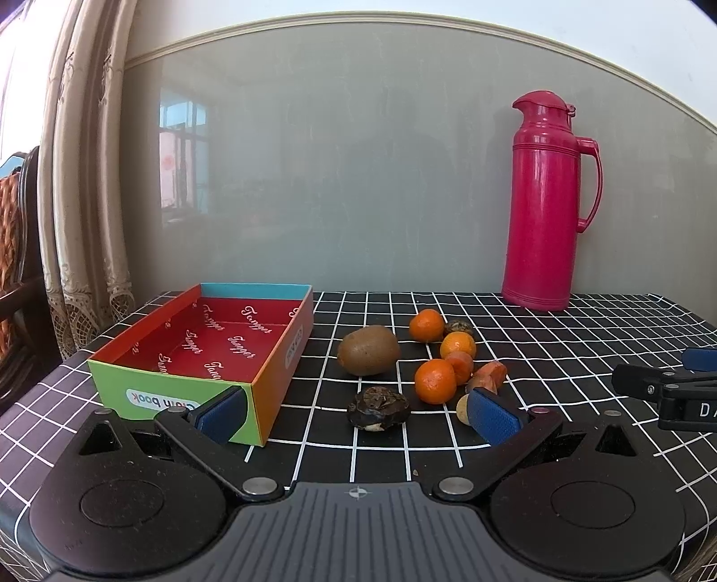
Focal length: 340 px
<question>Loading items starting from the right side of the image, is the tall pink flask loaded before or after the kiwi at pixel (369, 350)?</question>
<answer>Before.</answer>
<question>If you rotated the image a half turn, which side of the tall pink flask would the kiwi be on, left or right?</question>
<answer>Right.</answer>
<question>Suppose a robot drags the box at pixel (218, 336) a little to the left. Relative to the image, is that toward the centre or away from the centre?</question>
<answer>Away from the centre.</answer>
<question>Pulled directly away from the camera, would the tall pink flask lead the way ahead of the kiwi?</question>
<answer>Yes.</answer>
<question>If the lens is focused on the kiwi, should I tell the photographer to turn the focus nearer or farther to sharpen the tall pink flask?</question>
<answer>Farther.</answer>
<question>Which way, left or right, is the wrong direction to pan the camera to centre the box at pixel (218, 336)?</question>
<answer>Right.</answer>
